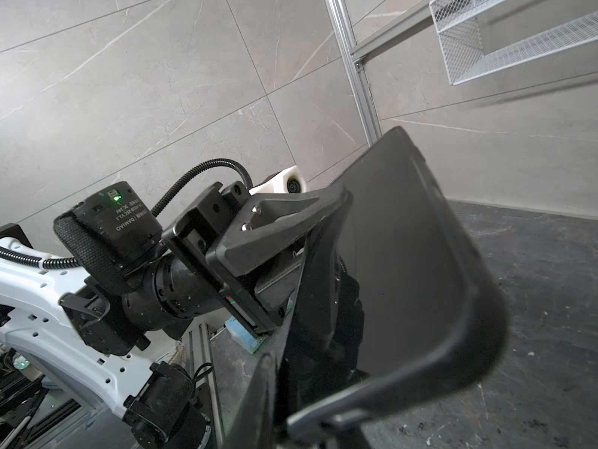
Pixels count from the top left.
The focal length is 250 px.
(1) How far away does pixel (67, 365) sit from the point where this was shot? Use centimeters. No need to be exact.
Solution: 32 centimeters.
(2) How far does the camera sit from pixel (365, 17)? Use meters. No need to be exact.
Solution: 0.65 meters.
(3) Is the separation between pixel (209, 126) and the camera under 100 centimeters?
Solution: Yep.
